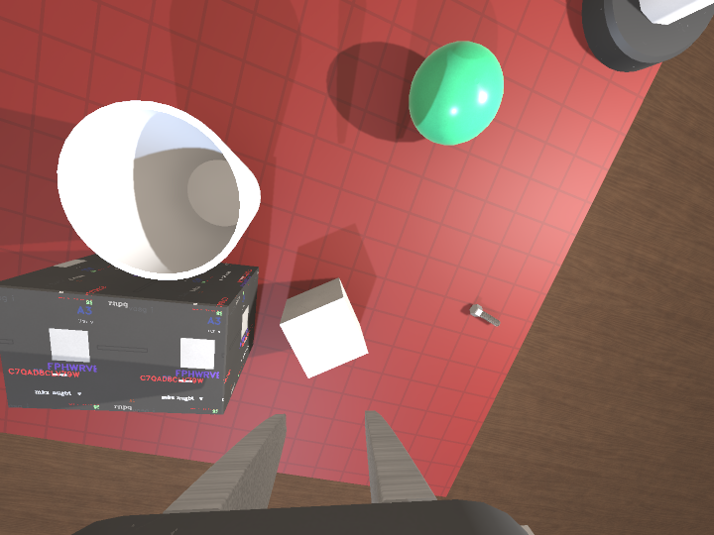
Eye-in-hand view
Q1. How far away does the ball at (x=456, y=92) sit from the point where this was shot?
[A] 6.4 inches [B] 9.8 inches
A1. [A]

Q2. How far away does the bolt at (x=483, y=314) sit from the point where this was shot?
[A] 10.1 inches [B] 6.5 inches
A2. [A]

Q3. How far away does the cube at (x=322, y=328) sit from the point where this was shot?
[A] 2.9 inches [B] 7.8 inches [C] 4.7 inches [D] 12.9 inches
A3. [B]

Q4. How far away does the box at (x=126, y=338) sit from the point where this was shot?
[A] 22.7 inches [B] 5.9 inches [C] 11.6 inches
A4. [B]

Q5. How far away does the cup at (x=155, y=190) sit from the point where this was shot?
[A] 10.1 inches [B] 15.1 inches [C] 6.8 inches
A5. [C]

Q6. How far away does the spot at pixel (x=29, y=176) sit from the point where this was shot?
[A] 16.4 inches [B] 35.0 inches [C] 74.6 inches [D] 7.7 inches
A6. [D]

